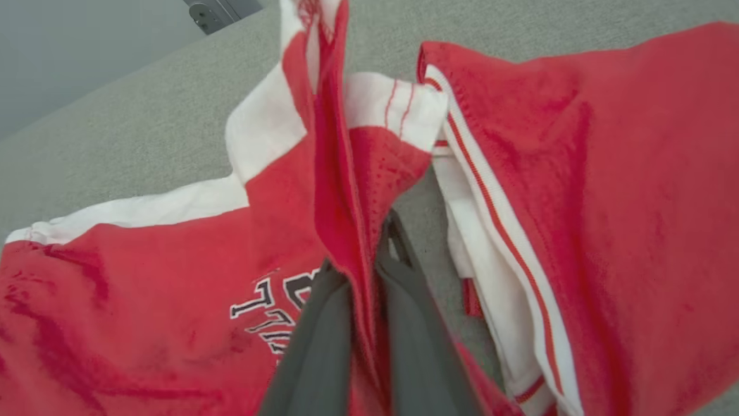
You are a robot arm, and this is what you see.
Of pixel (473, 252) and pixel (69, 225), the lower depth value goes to pixel (473, 252).
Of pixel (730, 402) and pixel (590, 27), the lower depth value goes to pixel (730, 402).
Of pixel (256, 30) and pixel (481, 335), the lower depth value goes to pixel (481, 335).
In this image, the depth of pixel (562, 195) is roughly 14.2 centimeters.
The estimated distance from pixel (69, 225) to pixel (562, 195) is 29.2 centimeters.
